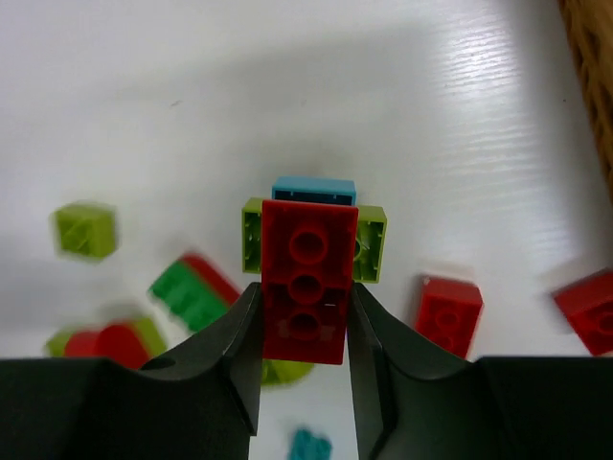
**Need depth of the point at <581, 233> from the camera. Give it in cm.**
19.7 centimeters

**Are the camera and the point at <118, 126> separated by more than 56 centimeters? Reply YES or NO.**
NO

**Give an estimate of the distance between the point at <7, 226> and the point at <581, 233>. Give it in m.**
0.391 meters

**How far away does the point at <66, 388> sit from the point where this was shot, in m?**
0.032 meters

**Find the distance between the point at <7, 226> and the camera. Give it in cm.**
28.9 centimeters

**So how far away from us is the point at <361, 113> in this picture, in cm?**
20.0 centimeters

